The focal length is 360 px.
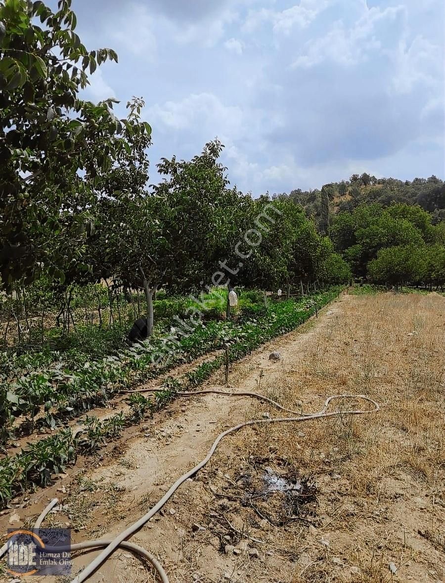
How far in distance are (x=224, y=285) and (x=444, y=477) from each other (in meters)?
9.24

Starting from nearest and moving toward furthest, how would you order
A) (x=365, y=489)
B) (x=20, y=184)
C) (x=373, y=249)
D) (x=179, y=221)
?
(x=20, y=184) < (x=365, y=489) < (x=179, y=221) < (x=373, y=249)

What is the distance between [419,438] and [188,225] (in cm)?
687

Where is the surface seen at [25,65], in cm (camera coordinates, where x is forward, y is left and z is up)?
(212, 116, 132)

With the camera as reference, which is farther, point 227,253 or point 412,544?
point 227,253

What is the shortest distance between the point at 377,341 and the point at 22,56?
37.1ft

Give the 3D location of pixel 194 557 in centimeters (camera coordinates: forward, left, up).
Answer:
(281, 22, -207)

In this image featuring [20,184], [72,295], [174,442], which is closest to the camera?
[20,184]

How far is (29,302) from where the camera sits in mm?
12680

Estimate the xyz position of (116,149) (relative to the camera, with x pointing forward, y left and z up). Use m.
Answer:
(3.53, 1.04, 1.38)

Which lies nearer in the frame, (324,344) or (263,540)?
(263,540)

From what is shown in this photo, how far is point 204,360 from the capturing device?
347 inches

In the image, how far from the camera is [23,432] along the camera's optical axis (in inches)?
188

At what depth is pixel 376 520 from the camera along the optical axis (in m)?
3.25

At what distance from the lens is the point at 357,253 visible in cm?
5247

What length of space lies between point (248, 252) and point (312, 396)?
21.7 feet

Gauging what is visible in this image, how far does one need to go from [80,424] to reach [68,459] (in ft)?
3.07

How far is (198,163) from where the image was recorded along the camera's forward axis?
1072 cm

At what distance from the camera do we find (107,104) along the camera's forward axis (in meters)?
3.10

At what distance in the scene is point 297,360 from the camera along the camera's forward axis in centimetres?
901

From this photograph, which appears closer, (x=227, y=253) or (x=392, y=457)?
(x=392, y=457)

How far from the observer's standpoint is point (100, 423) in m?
4.61

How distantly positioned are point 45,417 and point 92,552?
7.02 feet
